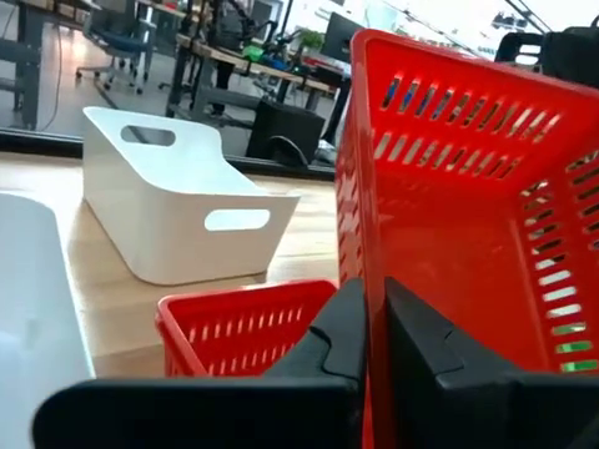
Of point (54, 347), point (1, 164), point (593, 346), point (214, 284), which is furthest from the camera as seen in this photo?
point (1, 164)

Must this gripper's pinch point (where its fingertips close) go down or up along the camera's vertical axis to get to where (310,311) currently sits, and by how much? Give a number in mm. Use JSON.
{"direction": "down", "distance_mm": 36}

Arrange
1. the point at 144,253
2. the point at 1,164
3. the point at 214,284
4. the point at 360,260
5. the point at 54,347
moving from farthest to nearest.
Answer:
the point at 1,164
the point at 214,284
the point at 144,253
the point at 54,347
the point at 360,260

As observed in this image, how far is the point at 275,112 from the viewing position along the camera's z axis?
3517 mm

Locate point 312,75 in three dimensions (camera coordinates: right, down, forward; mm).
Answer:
(145, -1541, 4185)

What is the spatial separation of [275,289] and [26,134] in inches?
15.63

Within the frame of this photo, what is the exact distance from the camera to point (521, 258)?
19.0cm

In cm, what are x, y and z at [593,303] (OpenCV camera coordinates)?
(12.4, 3.4, 15.9)

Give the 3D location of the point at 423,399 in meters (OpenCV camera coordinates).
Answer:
(0.020, 0.028, 0.062)

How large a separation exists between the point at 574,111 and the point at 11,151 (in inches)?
20.51

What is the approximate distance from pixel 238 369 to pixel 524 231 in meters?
0.176

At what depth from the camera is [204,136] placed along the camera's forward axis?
0.475 meters

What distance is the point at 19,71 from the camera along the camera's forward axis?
3139mm

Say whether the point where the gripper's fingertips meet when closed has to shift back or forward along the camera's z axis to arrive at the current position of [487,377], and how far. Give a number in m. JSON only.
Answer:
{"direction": "back", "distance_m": 0.053}

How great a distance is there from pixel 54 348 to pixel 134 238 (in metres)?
0.125

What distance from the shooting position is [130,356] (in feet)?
0.821

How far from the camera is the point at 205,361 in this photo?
223 mm

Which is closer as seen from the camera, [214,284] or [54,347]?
[54,347]

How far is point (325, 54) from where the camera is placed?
4179 millimetres

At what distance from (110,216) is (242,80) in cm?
391.9

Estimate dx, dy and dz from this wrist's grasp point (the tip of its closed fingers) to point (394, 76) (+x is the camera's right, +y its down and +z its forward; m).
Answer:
(0.019, -0.080, 0.054)

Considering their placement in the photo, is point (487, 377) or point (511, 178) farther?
point (511, 178)

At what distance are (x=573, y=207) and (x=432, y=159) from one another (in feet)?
0.224

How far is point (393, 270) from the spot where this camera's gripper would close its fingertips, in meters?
0.068

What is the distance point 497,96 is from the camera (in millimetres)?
169

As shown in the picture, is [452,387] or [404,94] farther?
[404,94]

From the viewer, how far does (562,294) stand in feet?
0.562
